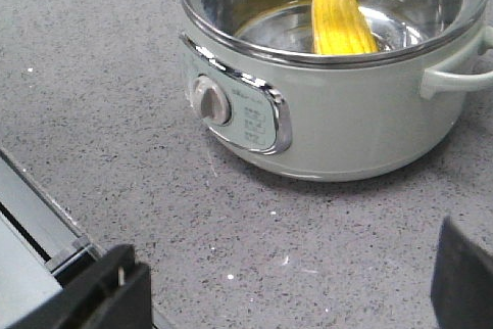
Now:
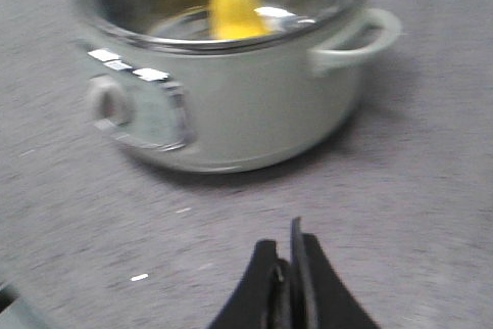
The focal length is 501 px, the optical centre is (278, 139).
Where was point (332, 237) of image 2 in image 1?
[424, 265]
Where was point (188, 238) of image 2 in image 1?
[276, 243]
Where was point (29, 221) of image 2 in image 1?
[126, 205]
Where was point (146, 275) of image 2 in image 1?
[235, 275]
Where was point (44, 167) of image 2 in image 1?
[140, 151]
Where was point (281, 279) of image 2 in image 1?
on the gripper
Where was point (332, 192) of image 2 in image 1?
[424, 213]
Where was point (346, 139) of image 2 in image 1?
[441, 157]
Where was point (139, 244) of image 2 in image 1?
[229, 243]
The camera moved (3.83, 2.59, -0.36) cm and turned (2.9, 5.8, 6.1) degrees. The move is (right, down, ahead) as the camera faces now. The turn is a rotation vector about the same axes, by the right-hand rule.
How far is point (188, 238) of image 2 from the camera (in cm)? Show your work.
Same point in image 1: (276, 243)
Lens distortion: small
Without the rotation = (276, 243) rotated by (-2.9, -5.8, -6.1) degrees = (237, 273)
Parallax in x = 237 − 188 = 49 px
Pixels from centre = 237 − 278 = -41 px
Depth = (focal length × move right − pixels from centre × move ahead) ÷ parallax = (501 × 3.83 − (-41) × (-0.36)) ÷ 49 = (1918.83 − 14.76) ÷ 49 = 1904.07 ÷ 49 = 38.9 cm
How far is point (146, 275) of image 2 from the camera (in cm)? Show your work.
Same point in image 1: (235, 275)
Lens distortion: small
Without the rotation = (235, 275) rotated by (-2.9, -5.8, -6.1) degrees = (199, 311)
Parallax in x = 199 − 146 = 53 px
Pixels from centre = 199 − 278 = -79 px
Depth = (focal length × move right − pixels from centre × move ahead) ÷ parallax = (501 × 3.83 − (-79) × (-0.36)) ÷ 53 = (1918.83 − 28.44) ÷ 53 = 1890.39 ÷ 53 = 35.7 cm
